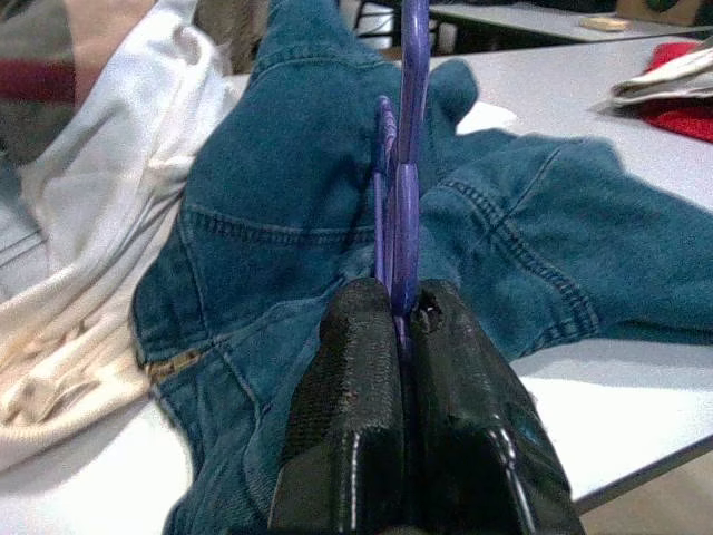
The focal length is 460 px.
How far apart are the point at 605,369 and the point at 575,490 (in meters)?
0.070

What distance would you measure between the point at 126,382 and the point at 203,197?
0.303 feet

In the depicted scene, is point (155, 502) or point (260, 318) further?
point (260, 318)

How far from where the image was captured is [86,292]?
0.210m

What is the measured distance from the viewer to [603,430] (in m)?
0.194

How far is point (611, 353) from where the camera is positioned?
22.8 centimetres

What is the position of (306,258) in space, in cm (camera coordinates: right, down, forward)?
(-3.0, -0.7, 24.6)

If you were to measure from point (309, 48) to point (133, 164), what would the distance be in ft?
0.405

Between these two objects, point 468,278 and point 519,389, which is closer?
point 519,389

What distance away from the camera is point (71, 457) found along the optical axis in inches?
6.78

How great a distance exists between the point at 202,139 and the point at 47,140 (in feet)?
0.222

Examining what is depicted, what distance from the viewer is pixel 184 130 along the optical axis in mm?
230

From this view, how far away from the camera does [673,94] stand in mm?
506

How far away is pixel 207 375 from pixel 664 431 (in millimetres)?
197

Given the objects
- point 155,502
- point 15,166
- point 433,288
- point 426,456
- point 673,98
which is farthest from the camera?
point 673,98

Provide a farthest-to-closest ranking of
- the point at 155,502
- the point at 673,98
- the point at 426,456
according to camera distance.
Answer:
the point at 673,98, the point at 155,502, the point at 426,456

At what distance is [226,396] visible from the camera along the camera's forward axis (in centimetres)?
19.1

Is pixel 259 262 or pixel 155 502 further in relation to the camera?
pixel 259 262

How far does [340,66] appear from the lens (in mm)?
277

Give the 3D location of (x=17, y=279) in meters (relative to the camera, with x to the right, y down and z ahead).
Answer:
(-0.169, 0.004, 0.221)

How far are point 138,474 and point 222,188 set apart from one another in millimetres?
131

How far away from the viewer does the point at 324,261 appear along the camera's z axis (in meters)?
0.252

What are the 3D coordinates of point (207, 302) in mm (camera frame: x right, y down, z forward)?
(-75, 15, 218)
